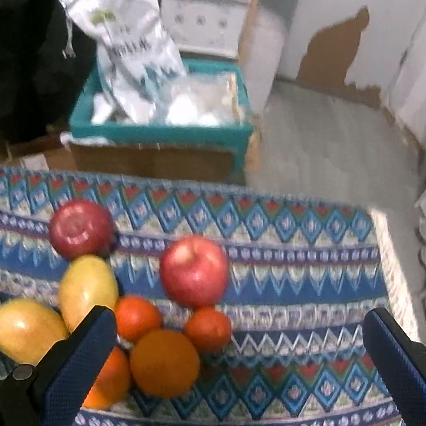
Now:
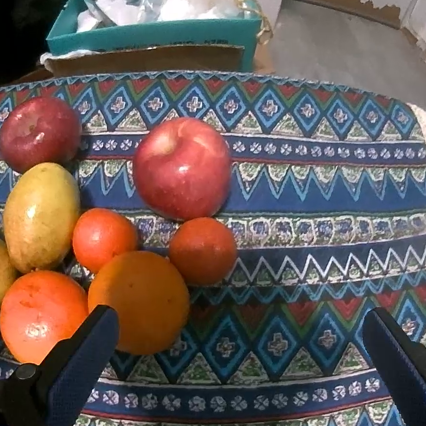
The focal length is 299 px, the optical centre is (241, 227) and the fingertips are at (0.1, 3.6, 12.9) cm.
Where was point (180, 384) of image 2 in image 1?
[189, 420]
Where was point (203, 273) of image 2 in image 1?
[208, 345]
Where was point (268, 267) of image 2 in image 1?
[252, 342]
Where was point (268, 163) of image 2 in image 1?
[254, 265]
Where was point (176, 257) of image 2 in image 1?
[190, 334]
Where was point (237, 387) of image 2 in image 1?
[230, 424]
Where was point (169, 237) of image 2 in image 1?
[182, 319]
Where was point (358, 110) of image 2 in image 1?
[325, 220]
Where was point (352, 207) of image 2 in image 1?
[316, 299]
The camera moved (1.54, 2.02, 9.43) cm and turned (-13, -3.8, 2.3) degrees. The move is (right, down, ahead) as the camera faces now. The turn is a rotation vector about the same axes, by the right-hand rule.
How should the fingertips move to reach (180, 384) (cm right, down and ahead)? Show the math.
In image 1: (189, 420)
Lens distortion: too large to triangulate
Depth ≈ 17.7 cm
Right of the camera ≈ -4.1 cm
Down from the camera ≈ 10.5 cm
From the fingertips = (right, down, depth) − fingertips = (-4.1, 10.5, 17.7) − (0.1, 3.6, 12.9) = (-4.2, 6.9, 4.8) cm
Is that point where the fingertips would close? no
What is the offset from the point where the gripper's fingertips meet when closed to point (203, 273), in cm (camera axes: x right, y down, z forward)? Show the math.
In image 1: (208, 345)
Lens distortion: small
Corrected for the turn = (208, 345) rotated by (13, 3.8, -2.3) degrees = (233, 272)
Parallax in x = 233 − 203 = 30 px
Pixels from centre = 233 − 241 = -8 px
Depth = (focal length × move right − pixels from centre × move ahead) / parallax = (299 × 1.54 − (-8) × 9.43) / 30 = (460.46 − (-75.44)) / 30 = 535.9 / 30 = 17.9 cm
Right of the camera = (x − centre x) × depth / focal length = (203 − 241) × 17.9 / 299 = -2.3 cm
Down from the camera = (y − centre y) × depth / focal length = (273 − 227) × 17.9 / 299 = 2.8 cm
From the fingertips = (right, down, depth) − fingertips = (-2.3, 2.8, 17.9) − (0.1, 3.6, 12.9) = (-2.4, -0.8, 5.0) cm
Is that point where the fingertips would close? no
